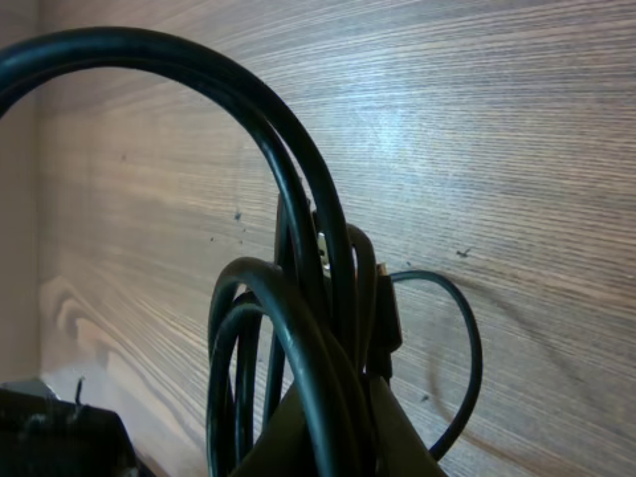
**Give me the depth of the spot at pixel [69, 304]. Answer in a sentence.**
In camera coordinates, the spot at pixel [69, 304] has a depth of 748 mm.

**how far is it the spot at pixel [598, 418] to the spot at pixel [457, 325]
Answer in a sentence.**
The spot at pixel [457, 325] lies at a distance from the spot at pixel [598, 418] of about 85 mm.

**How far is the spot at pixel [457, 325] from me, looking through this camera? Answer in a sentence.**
Relative to the camera, the spot at pixel [457, 325] sits at a depth of 260 mm.

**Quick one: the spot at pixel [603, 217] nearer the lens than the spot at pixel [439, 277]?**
Yes

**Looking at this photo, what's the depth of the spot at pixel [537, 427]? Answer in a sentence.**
The spot at pixel [537, 427] appears at a camera distance of 230 mm.

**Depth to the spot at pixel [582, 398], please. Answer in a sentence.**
From the look of it, the spot at pixel [582, 398] is 214 mm from the camera.

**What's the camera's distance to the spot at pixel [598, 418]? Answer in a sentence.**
Measured from the camera, the spot at pixel [598, 418] is 209 mm away.

